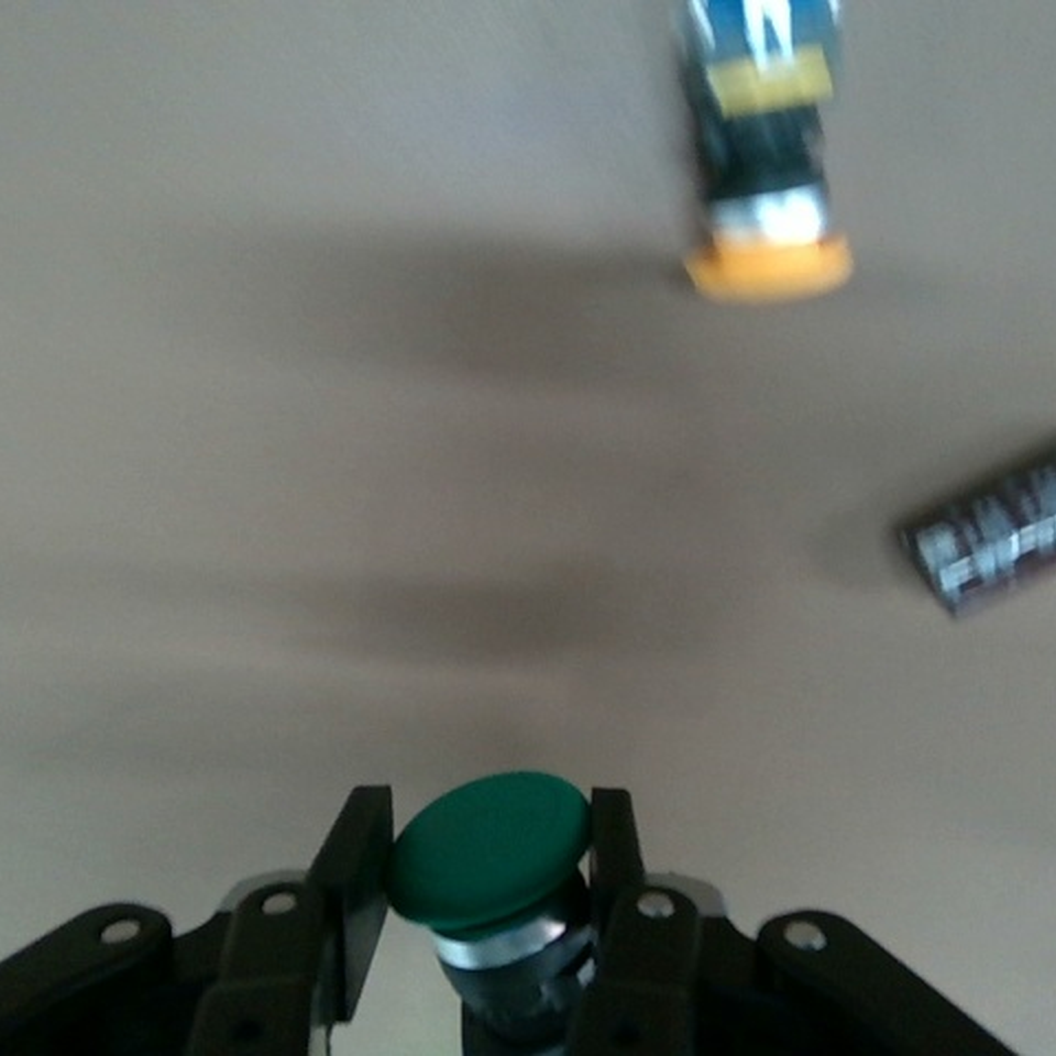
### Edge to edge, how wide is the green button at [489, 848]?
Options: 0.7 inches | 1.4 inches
1.4 inches

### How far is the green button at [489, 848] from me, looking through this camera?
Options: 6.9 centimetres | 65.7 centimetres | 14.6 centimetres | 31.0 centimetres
14.6 centimetres

